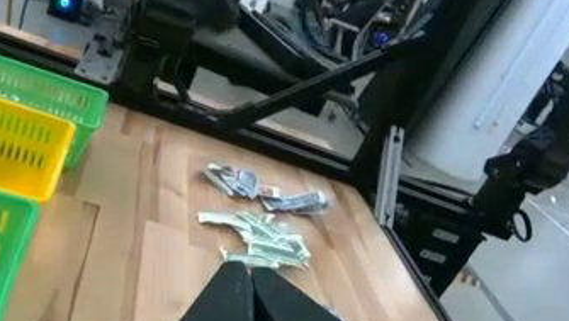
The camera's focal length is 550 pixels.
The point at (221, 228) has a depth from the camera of 56 cm.
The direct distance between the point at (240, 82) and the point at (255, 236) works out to 54 cm.
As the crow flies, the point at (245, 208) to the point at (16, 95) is 28 cm.
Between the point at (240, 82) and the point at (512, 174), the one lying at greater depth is the point at (240, 82).
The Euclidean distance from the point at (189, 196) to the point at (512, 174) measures 54 cm.
